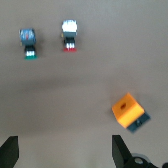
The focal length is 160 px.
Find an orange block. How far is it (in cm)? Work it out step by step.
Location: (127, 110)
Opposite edges: (118, 101), (140, 126)
Size in the image = sqrt((140 - 118)**2 + (126 - 101)**2) = 33 px
Actual size ~ 9.5 cm
Distance = focal length * actual size / size in the image = 160 * 9.5 / 33 = 46.1 cm
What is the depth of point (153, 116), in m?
0.52
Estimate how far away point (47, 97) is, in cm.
49.3
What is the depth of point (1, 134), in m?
0.54
